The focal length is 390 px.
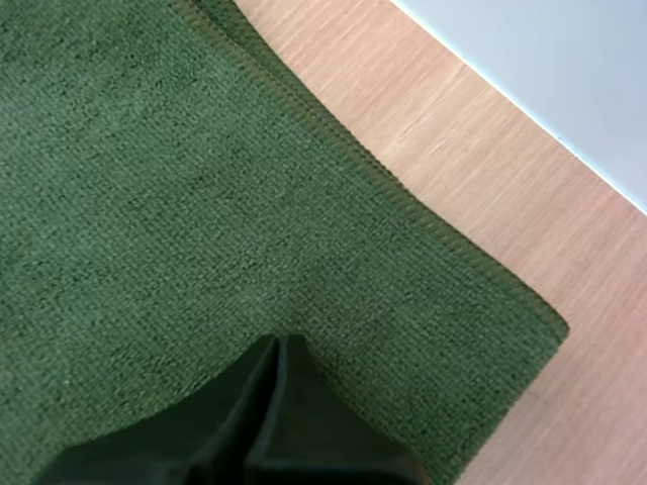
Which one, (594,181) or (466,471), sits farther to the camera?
(594,181)

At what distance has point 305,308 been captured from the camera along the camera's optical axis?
4.53 inches

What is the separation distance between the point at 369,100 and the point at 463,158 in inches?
1.55

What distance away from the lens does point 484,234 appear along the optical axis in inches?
5.19

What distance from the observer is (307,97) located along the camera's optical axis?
0.138 metres

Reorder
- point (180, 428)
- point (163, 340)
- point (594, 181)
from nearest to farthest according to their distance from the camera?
point (180, 428), point (163, 340), point (594, 181)

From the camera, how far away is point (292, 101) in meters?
0.135

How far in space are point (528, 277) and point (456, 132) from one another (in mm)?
56

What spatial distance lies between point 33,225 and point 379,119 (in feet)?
0.383

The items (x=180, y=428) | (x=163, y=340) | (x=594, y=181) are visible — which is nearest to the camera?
(x=180, y=428)

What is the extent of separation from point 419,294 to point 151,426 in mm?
80

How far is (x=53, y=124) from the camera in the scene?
126 mm

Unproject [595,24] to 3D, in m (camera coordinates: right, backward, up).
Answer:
(0.100, -0.144, 0.082)

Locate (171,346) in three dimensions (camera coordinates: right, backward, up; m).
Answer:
(-0.044, -0.111, -0.029)

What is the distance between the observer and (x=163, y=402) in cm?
10.7

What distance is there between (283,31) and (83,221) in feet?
0.322

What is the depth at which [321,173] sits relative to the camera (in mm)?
125

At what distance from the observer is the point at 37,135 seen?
0.125 m

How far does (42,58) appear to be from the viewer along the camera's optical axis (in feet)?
0.429

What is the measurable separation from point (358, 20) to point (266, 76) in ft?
0.146

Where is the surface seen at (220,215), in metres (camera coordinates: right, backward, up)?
(-0.033, -0.121, 0.009)

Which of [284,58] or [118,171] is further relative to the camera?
[284,58]

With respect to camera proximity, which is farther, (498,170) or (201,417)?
(498,170)
